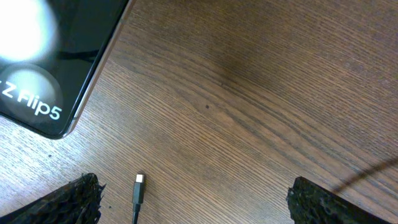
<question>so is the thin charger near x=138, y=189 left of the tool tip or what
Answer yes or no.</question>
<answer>Yes</answer>
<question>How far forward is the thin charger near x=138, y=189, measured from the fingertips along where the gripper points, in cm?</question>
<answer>About 6.2 cm</answer>
